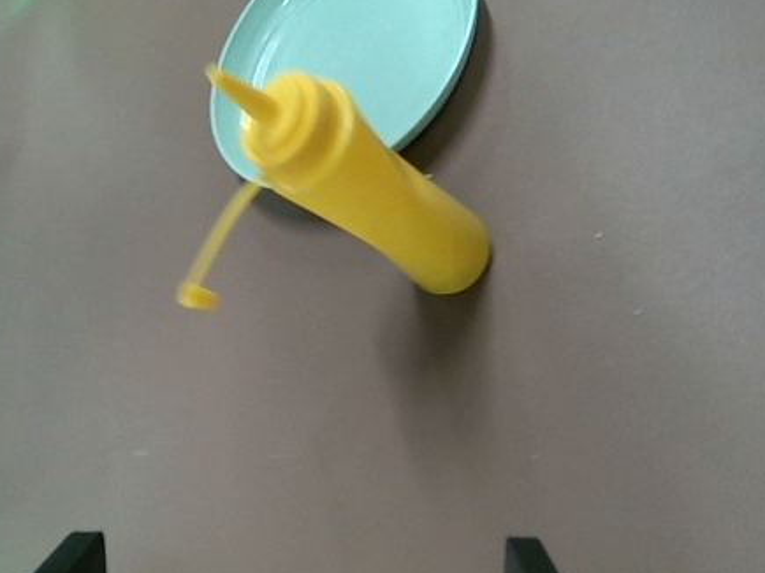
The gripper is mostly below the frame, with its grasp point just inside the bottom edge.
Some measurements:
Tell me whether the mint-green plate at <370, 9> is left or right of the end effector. right
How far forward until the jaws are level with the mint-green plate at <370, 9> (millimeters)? 308 millimeters
